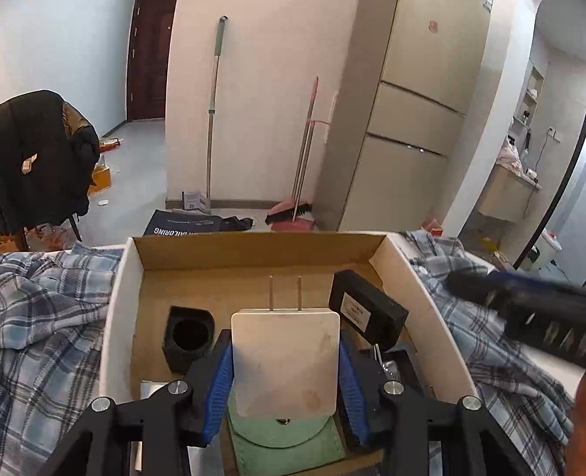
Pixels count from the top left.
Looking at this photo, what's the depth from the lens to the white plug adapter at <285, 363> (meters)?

0.103 m.

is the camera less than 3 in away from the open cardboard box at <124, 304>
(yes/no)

no

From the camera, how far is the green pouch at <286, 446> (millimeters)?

It's about 128 mm away.

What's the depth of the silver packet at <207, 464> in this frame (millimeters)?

Roughly 98 mm from the viewpoint.

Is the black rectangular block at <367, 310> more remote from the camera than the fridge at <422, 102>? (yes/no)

no

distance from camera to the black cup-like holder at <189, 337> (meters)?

About 0.149 m from the camera.

